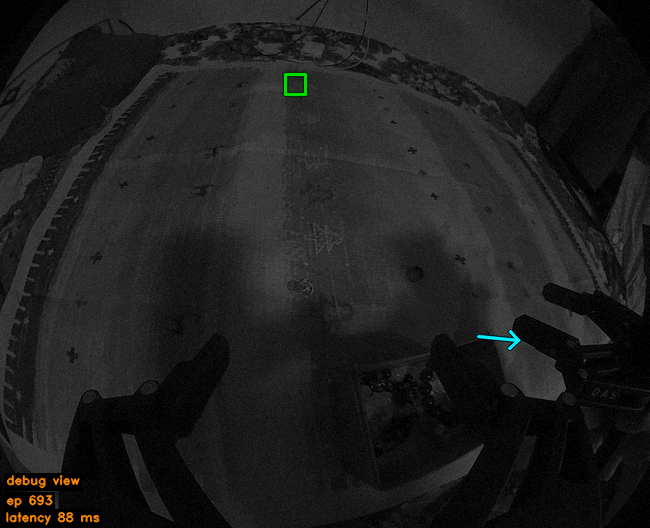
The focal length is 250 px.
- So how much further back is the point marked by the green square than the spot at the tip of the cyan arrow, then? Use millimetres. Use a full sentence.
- Taking the spot at the tip of the cyan arrow as the reference, the point marked by the green square is farther away by 181 millimetres.
